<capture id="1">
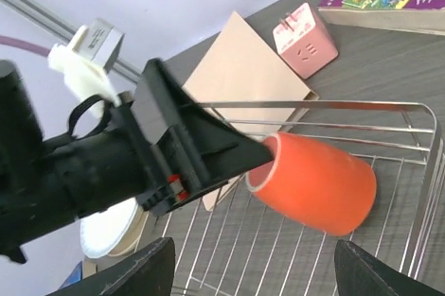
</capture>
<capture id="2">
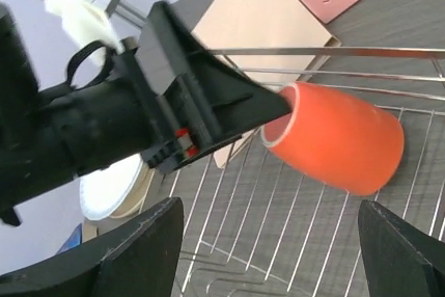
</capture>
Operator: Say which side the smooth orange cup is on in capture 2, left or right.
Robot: Right
